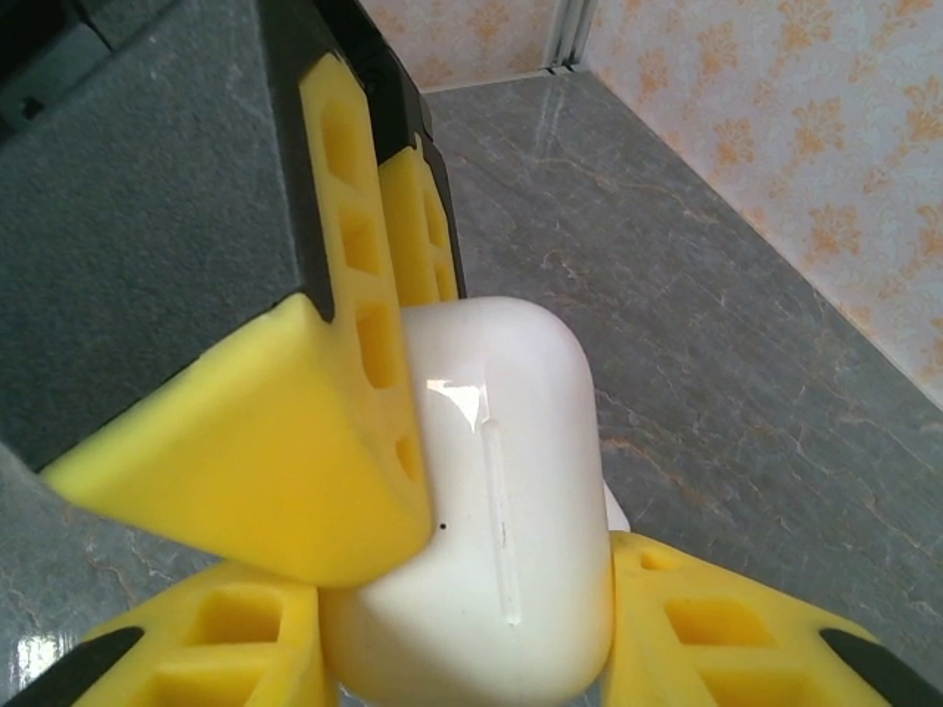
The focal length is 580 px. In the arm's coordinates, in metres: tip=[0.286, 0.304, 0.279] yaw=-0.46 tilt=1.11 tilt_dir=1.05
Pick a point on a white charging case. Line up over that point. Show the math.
White charging case: at (509, 488)
Going straight down, the gripper lands at: (479, 565)
Gap right in the image ~ 0.000 m
Gap up in the image ~ 0.002 m
Image right, in the arm's axes = (cos(yaw), sin(yaw)) = (cos(-0.46), sin(-0.46)) = (0.896, -0.444)
Image up, in the arm's axes = (-sin(yaw), cos(yaw)) = (0.444, 0.896)
Move = gap right * image right + gap up * image up = 0.000 * (0.896, -0.444) + 0.002 * (0.444, 0.896) = (0.001, 0.002) m
Target = tip + move = (0.286, 0.304) + (0.001, 0.002) = (0.287, 0.306) m
Length of the move = sqrt(0.001**2 + 0.002**2) = 0.002 m
Lined up before moving (within 0.02 m)? 0.002 < 0.02, so yes
